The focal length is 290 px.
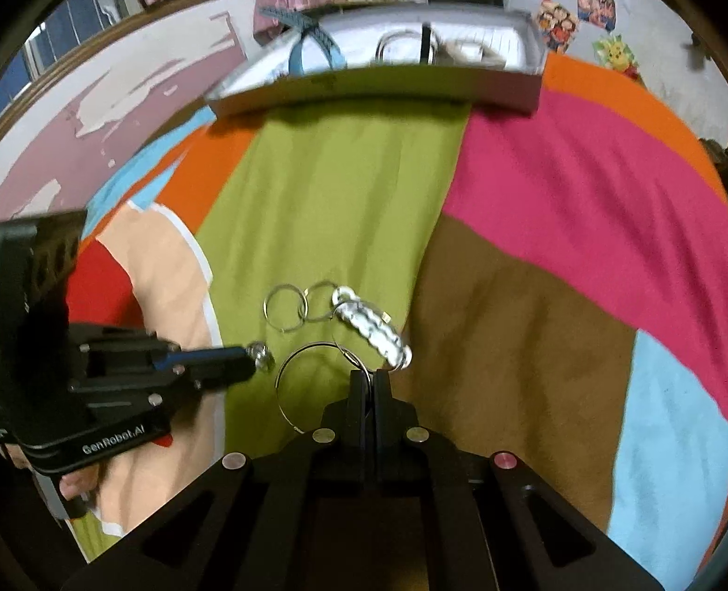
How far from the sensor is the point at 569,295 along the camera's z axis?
0.13 meters

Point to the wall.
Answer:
(81, 115)

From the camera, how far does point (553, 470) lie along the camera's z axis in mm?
88

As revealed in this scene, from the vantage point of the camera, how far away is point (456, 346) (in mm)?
136

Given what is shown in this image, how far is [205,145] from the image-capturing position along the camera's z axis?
287mm

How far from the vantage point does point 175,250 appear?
21.6cm

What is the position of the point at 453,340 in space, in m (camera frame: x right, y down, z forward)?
(0.045, 0.023, 0.139)

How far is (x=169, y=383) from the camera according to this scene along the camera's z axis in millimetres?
109

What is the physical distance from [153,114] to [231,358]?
105.8cm

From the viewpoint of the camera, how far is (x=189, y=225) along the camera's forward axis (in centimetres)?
22.6

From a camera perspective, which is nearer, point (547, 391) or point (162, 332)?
point (547, 391)

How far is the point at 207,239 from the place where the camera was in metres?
0.21

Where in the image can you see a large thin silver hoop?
[310,358]

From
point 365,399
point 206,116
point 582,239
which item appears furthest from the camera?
point 206,116

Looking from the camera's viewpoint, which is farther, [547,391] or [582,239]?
[582,239]

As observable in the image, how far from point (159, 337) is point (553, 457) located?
0.26 meters

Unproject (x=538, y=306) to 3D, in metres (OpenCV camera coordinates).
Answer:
(0.093, 0.005, 0.132)

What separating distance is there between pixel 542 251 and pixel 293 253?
0.16 metres

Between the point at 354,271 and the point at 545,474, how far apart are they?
154mm
